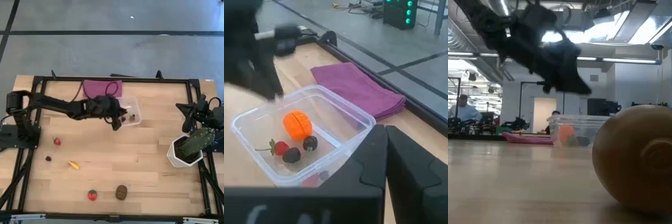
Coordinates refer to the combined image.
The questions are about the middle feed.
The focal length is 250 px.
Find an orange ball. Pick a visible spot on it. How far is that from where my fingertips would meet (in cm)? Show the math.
Where the fingertips would meet: pixel (386, 139), depth: about 10.9 cm
Orange ball: pixel (298, 123), depth: about 41.0 cm
Ahead = object depth - fingertip depth = 41.0 - 10.9 = 30.1 cm
Right of the fingertips: about -11.6 cm
Down from the fingertips: about 2.6 cm
Total distance = sqrt(ahead^2 + right^2 + down^2) = sqrt(30.1^2 + (-11.6)^2 + 2.6^2) = 32.4 cm
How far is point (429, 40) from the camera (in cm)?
323.9
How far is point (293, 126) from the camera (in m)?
0.41
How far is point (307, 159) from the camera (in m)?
0.39
